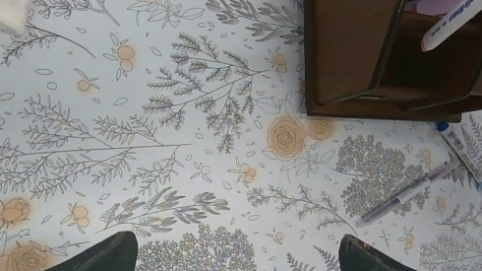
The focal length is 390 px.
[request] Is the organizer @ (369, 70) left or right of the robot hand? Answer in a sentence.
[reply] For the organizer @ (369, 70), it's right.
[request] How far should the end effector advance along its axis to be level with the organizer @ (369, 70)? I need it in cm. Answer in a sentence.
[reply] The organizer @ (369, 70) is 17.2 centimetres ahead.
